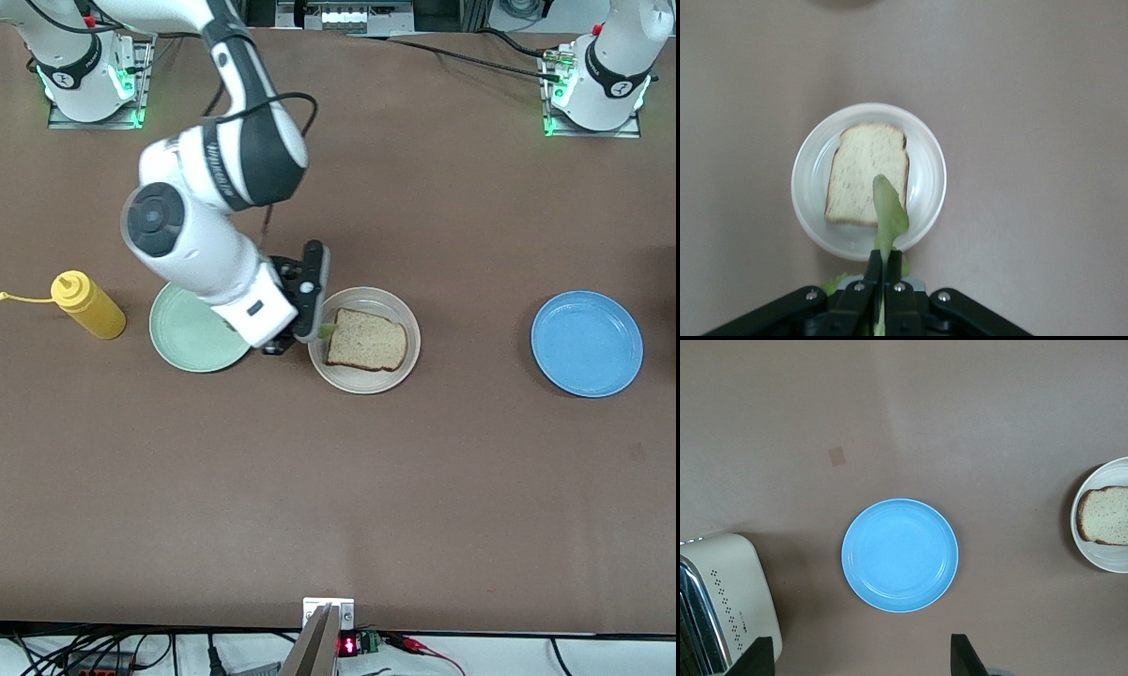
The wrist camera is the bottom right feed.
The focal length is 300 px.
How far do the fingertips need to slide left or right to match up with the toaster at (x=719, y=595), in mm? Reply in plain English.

Measured left/right from the fingertips, the toaster at (x=719, y=595) sits 201 millimeters to the left.

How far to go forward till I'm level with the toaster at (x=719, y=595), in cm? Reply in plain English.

The fingertips would draw even with the toaster at (x=719, y=595) after a forward move of 22 centimeters.

